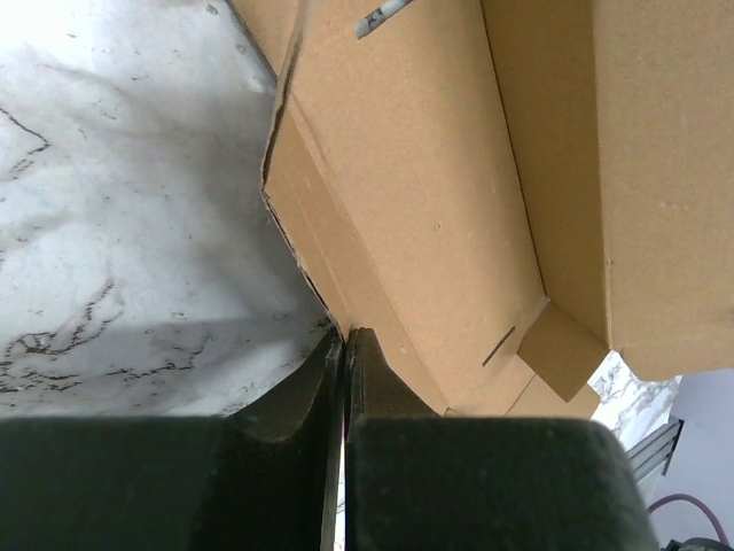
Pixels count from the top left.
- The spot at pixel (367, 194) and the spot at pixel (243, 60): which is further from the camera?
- the spot at pixel (367, 194)
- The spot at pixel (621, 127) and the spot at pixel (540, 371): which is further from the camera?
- the spot at pixel (540, 371)
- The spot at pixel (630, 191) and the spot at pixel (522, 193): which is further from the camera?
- the spot at pixel (522, 193)
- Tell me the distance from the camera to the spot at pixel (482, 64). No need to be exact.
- about 16 cm
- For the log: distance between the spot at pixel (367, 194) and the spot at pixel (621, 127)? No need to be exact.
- about 8 cm
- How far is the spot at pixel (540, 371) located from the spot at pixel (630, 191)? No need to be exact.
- about 12 cm
